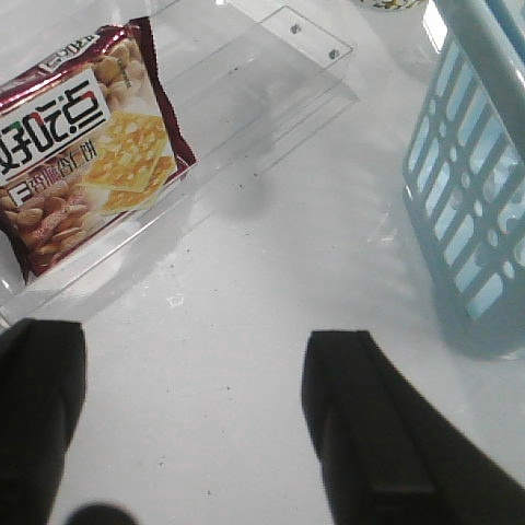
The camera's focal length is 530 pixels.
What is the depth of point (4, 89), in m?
0.299
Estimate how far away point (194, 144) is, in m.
0.438
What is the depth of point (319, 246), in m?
0.390
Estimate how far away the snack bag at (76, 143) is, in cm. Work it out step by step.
True size: about 11.2 cm
Edges: (30, 69), (121, 217)
Size in the image = sqrt((121 - 30)^2 + (217 - 69)^2) = 174 px
Depth = focal length * true size / size in the image = 530 * 11.2 / 174 = 34.1 cm
